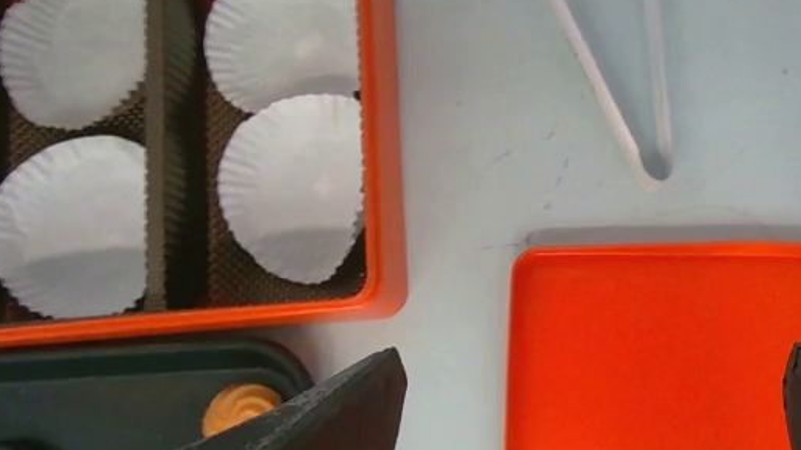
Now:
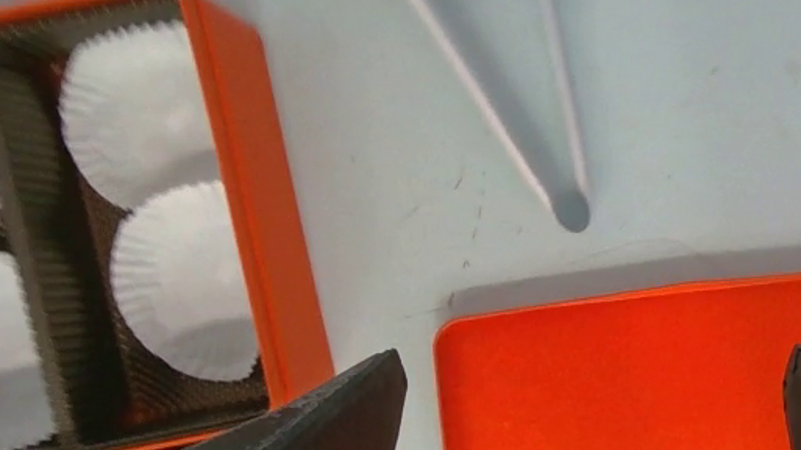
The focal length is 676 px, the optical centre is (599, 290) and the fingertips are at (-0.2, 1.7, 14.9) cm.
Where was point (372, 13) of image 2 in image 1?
out of view
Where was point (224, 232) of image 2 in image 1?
[333, 146]
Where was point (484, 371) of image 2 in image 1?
[552, 305]
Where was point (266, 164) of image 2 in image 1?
[386, 95]
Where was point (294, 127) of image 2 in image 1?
[411, 70]
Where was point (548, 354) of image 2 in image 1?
[614, 297]
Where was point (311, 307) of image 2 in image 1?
[399, 227]
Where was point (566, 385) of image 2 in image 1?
[626, 328]
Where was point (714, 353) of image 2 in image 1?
[766, 315]
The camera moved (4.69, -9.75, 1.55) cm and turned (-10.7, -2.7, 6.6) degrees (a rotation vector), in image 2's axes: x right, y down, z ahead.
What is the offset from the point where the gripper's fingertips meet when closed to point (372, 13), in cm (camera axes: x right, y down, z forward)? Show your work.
Same point in image 1: out of view, so can't triangulate
Depth: about 33.5 cm
Right of the camera: about -11.4 cm
Down from the camera: about -13.9 cm
Offset = (right, down, depth) - fingertips = (-11.4, -13.9, 33.5) - (-0.2, 1.7, 14.9) = (-11.2, -15.6, 18.6) cm
Between the fingers? no
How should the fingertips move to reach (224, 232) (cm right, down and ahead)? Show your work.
Same point in image 1: (333, 146)
Lens distortion: small
Without the rotation = (333, 146) rotated by (10.7, 2.7, -6.6) degrees = (333, 43)
Shift in y = 43 - 232 = -189 px
Pixels from centre = 43 - 290 = -247 px
Depth = (focal length * move down - pixels from centre * move ahead) / shift = (676 * (-9.75) - (-247) * 1.55) / (-189) = (-6591 - (-382.85)) / (-189) = -6208.15 / (-189) = 32.8 cm
Right of the camera: about -18.4 cm
Down from the camera: about -2.9 cm
Offset = (right, down, depth) - fingertips = (-18.4, -2.9, 32.8) - (-0.2, 1.7, 14.9) = (-18.2, -4.6, 17.9) cm
Between the fingers? no
